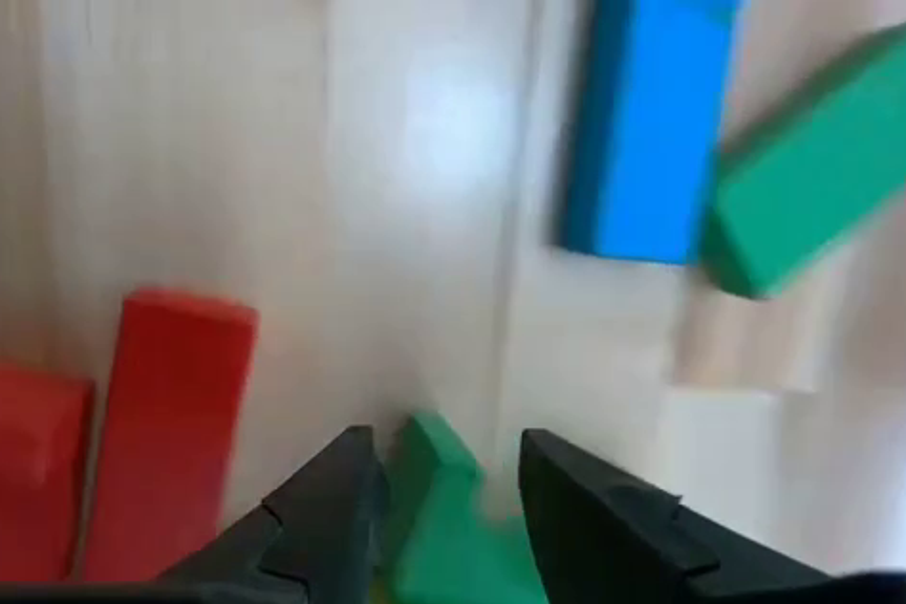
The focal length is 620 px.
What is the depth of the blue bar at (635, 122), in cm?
12.1
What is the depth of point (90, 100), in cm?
11.3
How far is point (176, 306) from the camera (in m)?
0.112
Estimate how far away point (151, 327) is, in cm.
11.1
